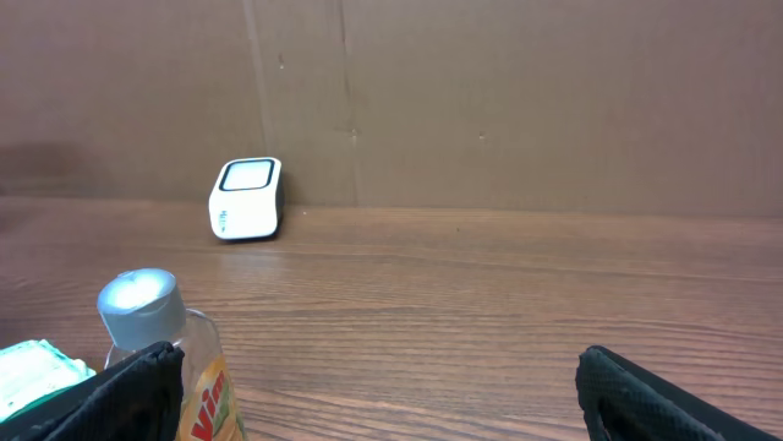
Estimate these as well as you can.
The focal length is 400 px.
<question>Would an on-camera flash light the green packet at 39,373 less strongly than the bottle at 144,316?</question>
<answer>yes</answer>
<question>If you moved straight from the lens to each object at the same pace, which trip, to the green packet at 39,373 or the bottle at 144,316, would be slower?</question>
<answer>the green packet</answer>
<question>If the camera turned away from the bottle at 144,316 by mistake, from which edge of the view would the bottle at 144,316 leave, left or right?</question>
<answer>left</answer>
